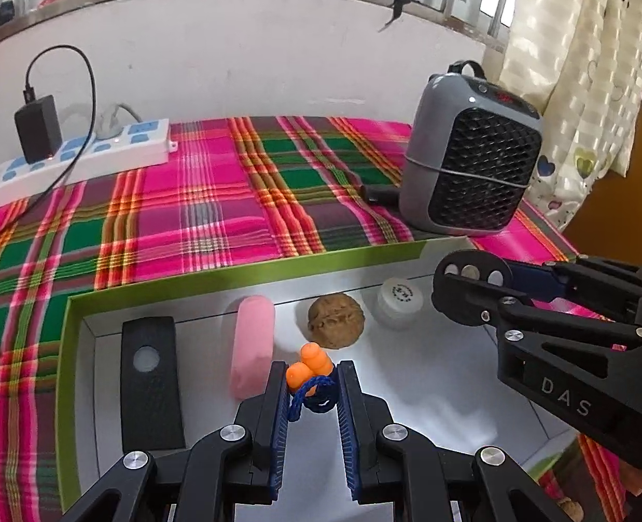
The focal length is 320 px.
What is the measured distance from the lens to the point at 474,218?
0.774 ft

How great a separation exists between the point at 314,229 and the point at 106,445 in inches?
7.51

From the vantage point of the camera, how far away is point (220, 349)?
150 millimetres

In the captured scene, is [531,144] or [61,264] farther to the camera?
[531,144]

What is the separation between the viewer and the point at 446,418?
0.142 m

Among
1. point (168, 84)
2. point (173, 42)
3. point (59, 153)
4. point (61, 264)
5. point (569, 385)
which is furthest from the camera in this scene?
point (168, 84)

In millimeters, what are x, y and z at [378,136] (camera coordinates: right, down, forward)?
(79, -171, 411)

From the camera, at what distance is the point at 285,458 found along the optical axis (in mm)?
118

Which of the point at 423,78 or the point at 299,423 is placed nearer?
the point at 299,423

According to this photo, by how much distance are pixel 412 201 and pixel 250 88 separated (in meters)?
0.331

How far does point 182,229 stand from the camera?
21.3cm

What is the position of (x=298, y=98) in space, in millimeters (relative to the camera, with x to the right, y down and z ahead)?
(-33, -256, 457)

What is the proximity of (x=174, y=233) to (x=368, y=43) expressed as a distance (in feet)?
1.418

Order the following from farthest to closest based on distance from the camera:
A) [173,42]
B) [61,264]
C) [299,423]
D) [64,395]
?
[173,42]
[61,264]
[299,423]
[64,395]

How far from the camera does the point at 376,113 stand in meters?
0.518

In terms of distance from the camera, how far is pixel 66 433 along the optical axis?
7.9 centimetres

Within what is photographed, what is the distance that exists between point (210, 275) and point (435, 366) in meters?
0.129

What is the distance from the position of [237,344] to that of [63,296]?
13.1cm

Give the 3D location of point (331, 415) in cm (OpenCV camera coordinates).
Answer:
(0.5, 7.1, 13.6)

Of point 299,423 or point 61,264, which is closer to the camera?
point 299,423

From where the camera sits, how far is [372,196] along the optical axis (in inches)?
10.74

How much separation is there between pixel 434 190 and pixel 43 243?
0.304 meters

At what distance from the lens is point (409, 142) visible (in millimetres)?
219
